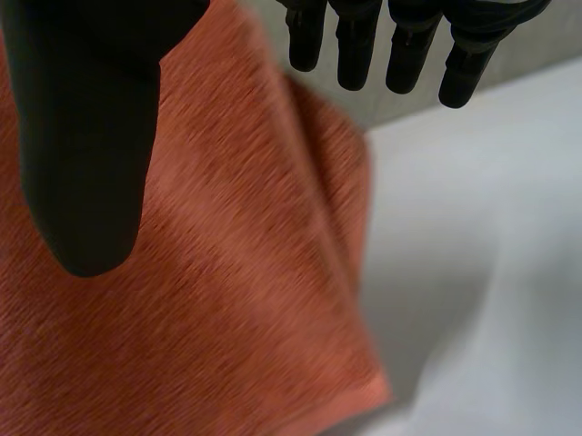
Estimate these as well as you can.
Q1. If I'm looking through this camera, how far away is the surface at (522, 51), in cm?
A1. about 52.1 centimeters

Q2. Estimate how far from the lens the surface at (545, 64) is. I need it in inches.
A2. about 20.4 inches

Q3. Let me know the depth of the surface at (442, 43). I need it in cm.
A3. about 57.1 centimeters

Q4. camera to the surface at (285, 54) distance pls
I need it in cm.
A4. about 74.6 centimeters

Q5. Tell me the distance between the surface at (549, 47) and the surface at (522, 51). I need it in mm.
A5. about 32 millimeters

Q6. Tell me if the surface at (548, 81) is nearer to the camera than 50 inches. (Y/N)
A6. Y

